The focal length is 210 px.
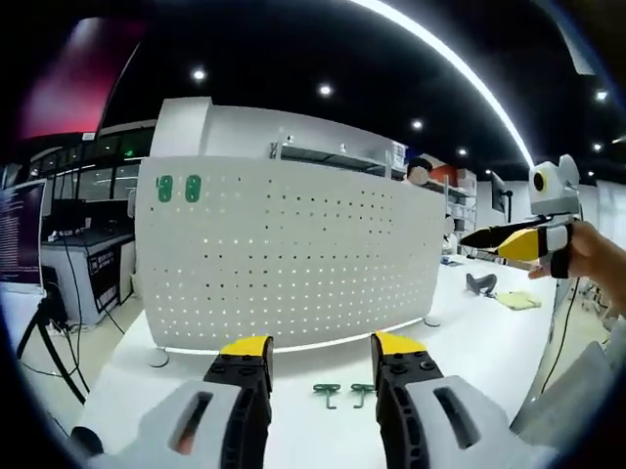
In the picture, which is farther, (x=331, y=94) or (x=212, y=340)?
(x=331, y=94)

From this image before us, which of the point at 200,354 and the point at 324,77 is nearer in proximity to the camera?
the point at 200,354

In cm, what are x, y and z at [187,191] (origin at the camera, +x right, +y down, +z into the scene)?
(-21.1, -7.6, 28.0)

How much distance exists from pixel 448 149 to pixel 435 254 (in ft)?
14.289

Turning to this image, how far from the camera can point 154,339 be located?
0.907 feet

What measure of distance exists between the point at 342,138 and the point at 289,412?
11.141 ft

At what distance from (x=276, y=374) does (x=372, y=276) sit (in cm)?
27.9

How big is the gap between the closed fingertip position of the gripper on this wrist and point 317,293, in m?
0.268

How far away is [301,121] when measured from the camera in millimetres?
2754

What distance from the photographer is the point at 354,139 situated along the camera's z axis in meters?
3.096

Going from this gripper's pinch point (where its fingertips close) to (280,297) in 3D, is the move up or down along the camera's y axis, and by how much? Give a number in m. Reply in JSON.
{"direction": "down", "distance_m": 0.056}

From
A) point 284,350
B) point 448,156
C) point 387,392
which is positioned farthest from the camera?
point 448,156

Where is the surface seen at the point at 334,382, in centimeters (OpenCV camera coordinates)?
(2.8, 24.9, 29.6)

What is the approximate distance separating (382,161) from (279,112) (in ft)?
5.705

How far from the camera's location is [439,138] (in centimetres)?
317.9

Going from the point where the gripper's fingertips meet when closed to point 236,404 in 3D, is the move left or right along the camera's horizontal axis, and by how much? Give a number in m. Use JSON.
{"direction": "left", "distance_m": 0.022}

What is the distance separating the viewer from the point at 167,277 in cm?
28.2

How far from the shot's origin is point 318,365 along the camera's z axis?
34.2 cm

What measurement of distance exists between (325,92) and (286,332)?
2.905 m

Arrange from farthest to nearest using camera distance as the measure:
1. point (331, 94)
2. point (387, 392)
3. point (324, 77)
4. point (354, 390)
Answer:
point (331, 94), point (324, 77), point (354, 390), point (387, 392)

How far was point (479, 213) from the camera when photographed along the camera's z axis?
4.047m

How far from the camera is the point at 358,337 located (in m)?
0.446

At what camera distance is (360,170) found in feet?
10.310

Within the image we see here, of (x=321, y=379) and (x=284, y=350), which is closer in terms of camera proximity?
(x=321, y=379)

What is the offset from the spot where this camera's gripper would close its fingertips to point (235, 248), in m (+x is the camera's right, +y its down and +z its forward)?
(-0.134, -0.034, 0.198)

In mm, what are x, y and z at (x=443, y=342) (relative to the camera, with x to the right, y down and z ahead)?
(311, 256, 395)

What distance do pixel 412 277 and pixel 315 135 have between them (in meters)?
2.913
